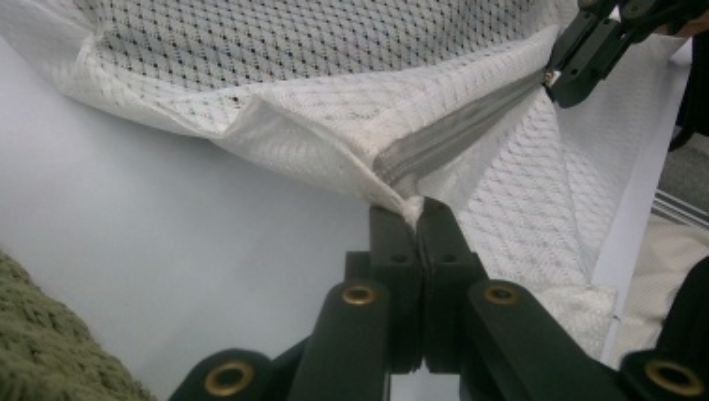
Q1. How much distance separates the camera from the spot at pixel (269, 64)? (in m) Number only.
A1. 0.203

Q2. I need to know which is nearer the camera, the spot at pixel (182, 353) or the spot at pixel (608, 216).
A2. spot at pixel (182, 353)

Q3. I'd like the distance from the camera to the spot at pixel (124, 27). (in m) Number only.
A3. 0.191

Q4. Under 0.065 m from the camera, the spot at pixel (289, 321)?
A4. No

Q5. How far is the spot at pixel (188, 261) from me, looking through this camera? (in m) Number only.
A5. 0.173

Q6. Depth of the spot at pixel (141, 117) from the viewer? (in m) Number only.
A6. 0.193

